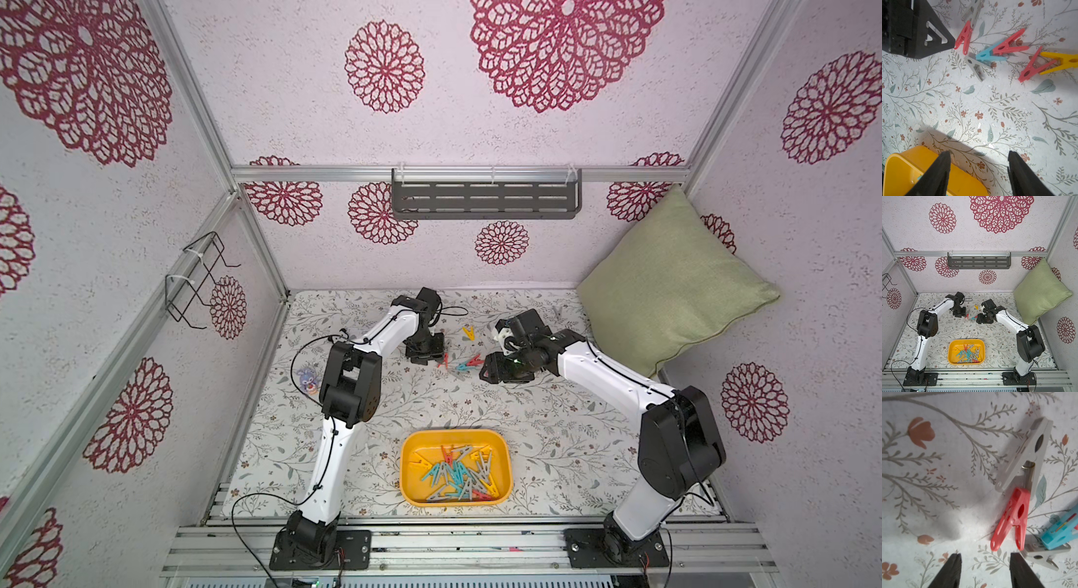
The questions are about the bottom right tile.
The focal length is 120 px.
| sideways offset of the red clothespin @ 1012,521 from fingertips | 18 mm to the right |
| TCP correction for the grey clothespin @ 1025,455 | 24 mm to the right and 69 mm up |
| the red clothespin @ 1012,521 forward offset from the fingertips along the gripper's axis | 15 mm |
